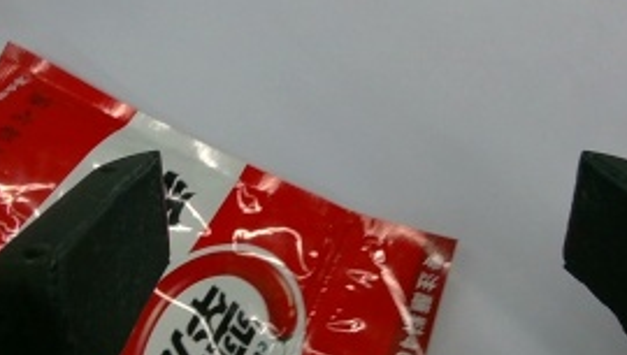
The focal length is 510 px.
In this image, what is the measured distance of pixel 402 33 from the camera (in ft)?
0.98

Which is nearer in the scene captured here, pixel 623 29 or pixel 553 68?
pixel 553 68

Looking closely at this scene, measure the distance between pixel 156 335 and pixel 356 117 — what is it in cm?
14.0

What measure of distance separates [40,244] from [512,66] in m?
0.29

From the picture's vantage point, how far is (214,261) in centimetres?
20.9

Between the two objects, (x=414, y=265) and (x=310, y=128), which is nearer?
(x=414, y=265)

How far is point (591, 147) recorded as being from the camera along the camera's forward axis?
27.7 cm

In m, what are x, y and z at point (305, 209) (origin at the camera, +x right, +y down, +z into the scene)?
(-0.003, 0.014, 0.227)

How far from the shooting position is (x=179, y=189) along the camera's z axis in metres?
0.22

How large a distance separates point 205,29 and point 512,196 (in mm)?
186

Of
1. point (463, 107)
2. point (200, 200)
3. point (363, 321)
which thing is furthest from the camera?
point (463, 107)

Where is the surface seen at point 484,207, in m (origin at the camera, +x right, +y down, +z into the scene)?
(0.084, 0.015, 0.247)

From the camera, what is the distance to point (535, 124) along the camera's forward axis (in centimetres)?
27.8

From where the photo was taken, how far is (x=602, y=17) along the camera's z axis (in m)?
0.34

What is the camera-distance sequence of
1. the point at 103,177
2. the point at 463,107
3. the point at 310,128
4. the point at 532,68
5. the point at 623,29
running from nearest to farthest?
the point at 103,177 < the point at 310,128 < the point at 463,107 < the point at 532,68 < the point at 623,29

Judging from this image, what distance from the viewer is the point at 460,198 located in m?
0.25

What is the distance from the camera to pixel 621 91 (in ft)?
0.99

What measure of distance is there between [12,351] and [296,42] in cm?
23.7

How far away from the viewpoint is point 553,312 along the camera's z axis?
227 millimetres

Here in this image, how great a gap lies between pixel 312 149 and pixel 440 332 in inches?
3.98

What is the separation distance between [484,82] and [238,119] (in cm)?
14.4

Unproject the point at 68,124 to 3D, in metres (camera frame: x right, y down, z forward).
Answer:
(-0.106, -0.023, 0.219)

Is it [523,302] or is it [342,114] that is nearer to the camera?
[523,302]
